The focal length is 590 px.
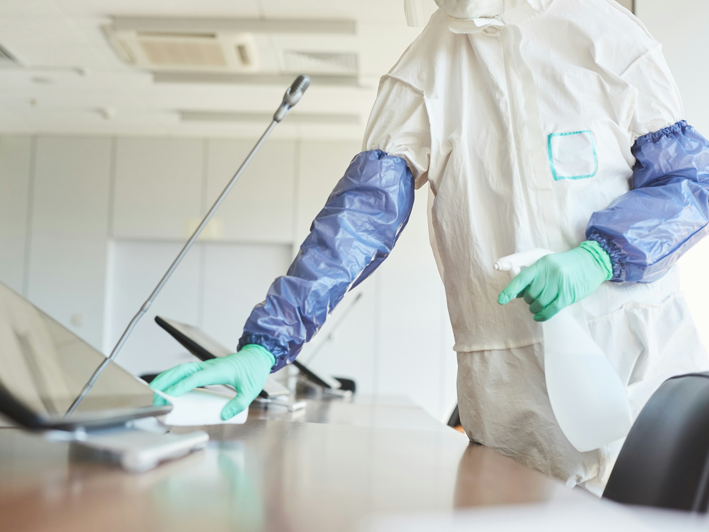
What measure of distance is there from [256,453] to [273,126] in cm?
61

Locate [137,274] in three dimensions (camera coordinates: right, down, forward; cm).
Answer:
(-202, 8, 550)

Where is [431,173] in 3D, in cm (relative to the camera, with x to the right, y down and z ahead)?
(15, -17, 112)

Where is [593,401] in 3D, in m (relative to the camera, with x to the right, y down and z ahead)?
(0.34, 0.19, 0.85)

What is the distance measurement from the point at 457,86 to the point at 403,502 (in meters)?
0.83

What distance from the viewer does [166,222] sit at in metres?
5.39

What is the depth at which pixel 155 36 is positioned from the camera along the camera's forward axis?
334 centimetres

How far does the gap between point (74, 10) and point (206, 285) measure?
9.03ft

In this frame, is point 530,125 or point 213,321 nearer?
point 530,125

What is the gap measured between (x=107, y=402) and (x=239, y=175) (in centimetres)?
55

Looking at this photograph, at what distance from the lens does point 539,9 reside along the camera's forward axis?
1060mm

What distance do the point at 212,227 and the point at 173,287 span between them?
0.67 metres

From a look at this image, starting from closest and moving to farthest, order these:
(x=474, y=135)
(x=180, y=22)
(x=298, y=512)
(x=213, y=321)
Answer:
(x=298, y=512) → (x=474, y=135) → (x=180, y=22) → (x=213, y=321)

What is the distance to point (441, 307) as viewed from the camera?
5300 mm

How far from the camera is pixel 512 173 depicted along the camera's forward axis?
3.35ft

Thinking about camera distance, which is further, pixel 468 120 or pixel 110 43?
pixel 110 43

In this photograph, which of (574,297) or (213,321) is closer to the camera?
(574,297)

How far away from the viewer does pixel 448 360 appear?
523cm

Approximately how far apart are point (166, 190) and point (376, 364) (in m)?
2.49

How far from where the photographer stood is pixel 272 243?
216 inches

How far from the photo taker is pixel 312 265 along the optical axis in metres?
1.03

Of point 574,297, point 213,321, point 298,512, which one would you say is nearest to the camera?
point 298,512

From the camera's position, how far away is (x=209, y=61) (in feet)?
12.0
